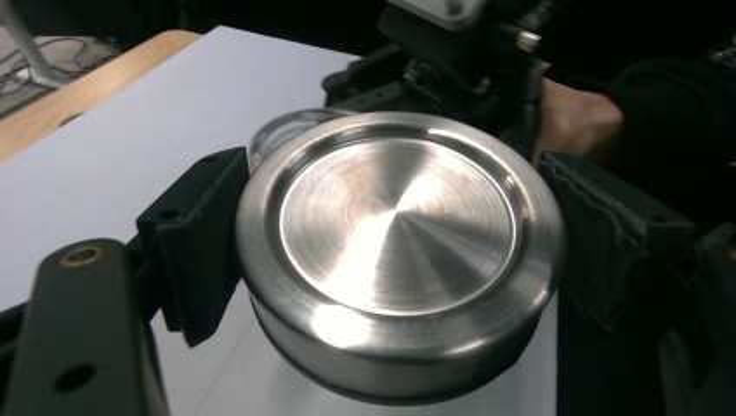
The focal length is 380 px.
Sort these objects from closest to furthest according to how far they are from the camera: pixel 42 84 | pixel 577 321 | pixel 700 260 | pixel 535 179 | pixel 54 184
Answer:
1. pixel 700 260
2. pixel 535 179
3. pixel 577 321
4. pixel 54 184
5. pixel 42 84

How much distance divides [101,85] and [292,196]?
1.700 ft

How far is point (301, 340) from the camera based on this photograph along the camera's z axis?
2.75 inches

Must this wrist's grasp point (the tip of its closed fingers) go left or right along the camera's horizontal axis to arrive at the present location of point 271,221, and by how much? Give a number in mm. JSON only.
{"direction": "left", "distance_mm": 27}

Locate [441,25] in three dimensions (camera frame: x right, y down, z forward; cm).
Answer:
(2.8, -6.9, 14.1)

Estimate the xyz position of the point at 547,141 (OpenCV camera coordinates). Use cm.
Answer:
(8.7, -3.3, 18.3)

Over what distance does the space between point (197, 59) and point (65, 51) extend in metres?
1.644

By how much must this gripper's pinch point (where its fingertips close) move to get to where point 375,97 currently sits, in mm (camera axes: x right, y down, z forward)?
(-1, -51, 81)

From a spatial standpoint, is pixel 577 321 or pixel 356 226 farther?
pixel 577 321

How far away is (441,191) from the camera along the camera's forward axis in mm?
92

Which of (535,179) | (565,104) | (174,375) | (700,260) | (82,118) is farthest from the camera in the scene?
(82,118)

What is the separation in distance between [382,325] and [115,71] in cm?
58.4

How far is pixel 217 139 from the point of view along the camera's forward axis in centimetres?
38.7

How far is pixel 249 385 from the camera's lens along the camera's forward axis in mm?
231

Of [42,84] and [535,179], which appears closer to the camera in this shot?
[535,179]

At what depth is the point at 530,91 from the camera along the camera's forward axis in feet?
0.506

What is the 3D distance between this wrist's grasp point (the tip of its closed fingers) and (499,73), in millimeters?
86

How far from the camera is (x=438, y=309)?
0.238ft

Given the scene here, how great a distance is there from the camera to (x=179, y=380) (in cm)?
23.1

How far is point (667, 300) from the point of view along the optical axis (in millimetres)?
73

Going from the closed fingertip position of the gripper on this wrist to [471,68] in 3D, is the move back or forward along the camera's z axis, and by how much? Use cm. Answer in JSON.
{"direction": "forward", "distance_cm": 4.0}

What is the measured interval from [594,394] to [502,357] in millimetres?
214

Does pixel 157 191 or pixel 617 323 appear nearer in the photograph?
pixel 617 323

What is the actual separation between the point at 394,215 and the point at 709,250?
0.058m

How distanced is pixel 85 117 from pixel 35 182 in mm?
101

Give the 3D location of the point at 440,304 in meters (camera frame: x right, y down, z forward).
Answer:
(0.014, 0.019, 0.074)

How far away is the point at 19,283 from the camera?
0.268 m
